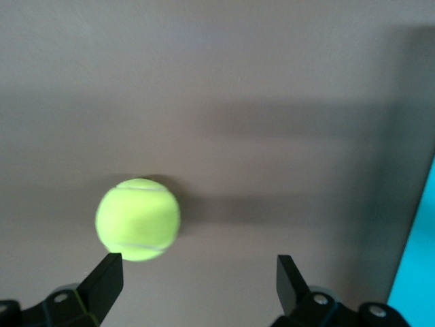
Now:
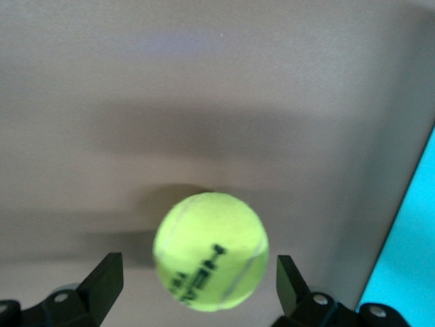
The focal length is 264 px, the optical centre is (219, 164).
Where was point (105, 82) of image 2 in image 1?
[167, 127]
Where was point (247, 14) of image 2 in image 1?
[252, 73]
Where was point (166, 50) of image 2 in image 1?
[202, 103]
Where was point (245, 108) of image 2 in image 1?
[258, 133]
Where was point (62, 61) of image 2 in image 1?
[144, 118]
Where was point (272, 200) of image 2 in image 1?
[286, 195]
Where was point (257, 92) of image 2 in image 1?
[265, 121]
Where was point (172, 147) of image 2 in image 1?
[211, 162]
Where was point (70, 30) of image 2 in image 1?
[147, 101]
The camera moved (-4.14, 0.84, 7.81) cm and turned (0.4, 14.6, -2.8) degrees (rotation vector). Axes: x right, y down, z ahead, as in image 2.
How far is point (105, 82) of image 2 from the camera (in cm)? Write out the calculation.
Same point in image 1: (167, 127)
Lens distortion: small
Without the rotation = (167, 127) rotated by (-0.4, -14.6, 2.8) degrees = (94, 121)
Shift in y = 121 - 82 = 39 px
Pixels from centre = 121 - 164 = -43 px
Depth = (focal length * move down - pixels from centre * move ahead) / shift = (264 * 0.84 - (-43) * 7.81) / 39 = (221.76 - (-335.83)) / 39 = 557.59 / 39 = 14.3 cm
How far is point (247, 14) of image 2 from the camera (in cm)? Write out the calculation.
Same point in image 1: (252, 73)
Lens distortion: small
Without the rotation = (252, 73) rotated by (-0.4, -14.6, 2.8) degrees = (189, 75)
Shift in y = 75 - 14 = 61 px
Pixels from centre = 75 - 164 = -89 px
Depth = (focal length * move down - pixels from centre * move ahead) / shift = (264 * 0.84 - (-89) * 7.81) / 61 = (221.76 - (-695.09)) / 61 = 916.85 / 61 = 15.0 cm
